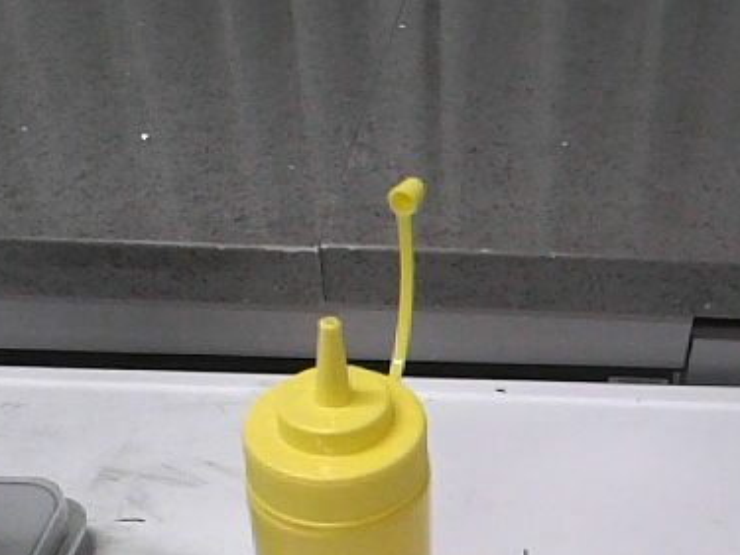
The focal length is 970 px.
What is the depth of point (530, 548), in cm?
49.7
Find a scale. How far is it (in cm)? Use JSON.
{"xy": [0, 548], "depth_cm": 44.1}
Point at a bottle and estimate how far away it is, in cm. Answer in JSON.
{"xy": [339, 433], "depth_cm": 30.0}
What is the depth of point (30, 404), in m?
0.58
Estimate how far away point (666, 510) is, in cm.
52.2
